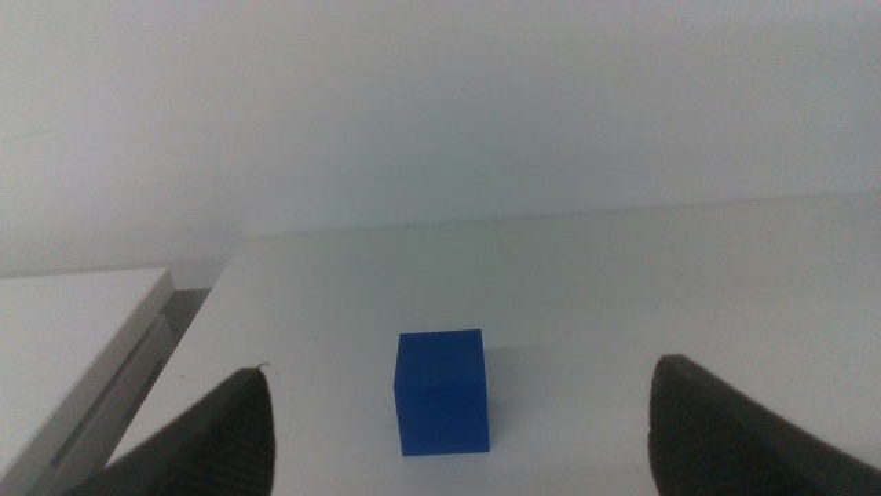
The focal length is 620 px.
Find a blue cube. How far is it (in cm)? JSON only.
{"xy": [438, 372], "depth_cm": 34.5}
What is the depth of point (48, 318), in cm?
52.6
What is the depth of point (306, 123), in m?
0.587
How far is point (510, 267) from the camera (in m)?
0.548
